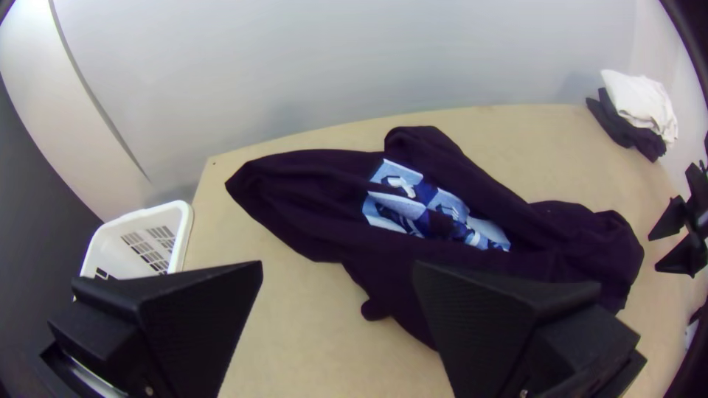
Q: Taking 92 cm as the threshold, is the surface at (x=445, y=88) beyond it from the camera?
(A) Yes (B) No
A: B
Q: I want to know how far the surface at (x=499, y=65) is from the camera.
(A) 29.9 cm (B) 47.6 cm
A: B
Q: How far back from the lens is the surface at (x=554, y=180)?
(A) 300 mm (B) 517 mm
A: A
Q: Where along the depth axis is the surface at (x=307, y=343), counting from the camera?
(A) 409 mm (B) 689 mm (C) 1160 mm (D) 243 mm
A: D
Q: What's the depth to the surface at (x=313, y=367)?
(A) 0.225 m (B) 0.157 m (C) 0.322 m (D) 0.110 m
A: A
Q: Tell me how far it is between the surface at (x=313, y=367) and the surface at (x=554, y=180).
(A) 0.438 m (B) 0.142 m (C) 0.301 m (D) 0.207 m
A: A
